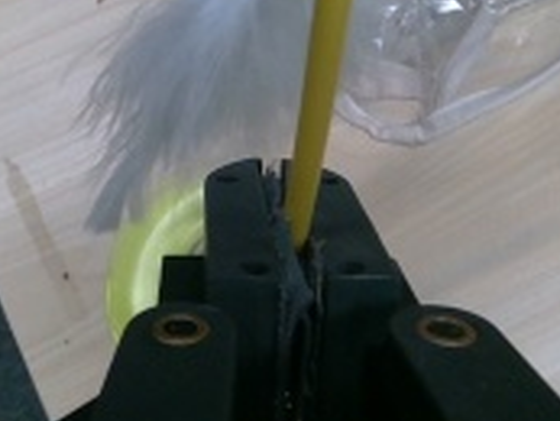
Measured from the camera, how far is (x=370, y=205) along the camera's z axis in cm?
35.8

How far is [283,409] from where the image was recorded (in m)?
0.090

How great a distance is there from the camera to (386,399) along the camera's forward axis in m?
0.081

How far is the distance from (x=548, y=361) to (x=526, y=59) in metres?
0.152

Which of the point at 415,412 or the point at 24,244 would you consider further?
the point at 24,244

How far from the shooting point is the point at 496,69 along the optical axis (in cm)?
37.3

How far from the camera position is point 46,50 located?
35.8cm

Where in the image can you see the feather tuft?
(199, 79)

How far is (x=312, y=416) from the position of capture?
3.46 inches

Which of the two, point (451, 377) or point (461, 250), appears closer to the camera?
point (451, 377)

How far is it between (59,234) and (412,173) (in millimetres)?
180

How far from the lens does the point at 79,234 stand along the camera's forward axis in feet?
1.130

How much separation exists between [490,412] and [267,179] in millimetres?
74

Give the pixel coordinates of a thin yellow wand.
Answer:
[328, 4]

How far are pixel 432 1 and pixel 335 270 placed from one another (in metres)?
0.317

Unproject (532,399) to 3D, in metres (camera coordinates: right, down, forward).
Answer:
(0.023, 0.017, 0.067)

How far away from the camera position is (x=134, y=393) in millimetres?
65

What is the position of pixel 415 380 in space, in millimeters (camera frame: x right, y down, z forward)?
(13, 16, 70)

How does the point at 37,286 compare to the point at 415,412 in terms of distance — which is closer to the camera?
the point at 415,412

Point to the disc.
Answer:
(150, 260)
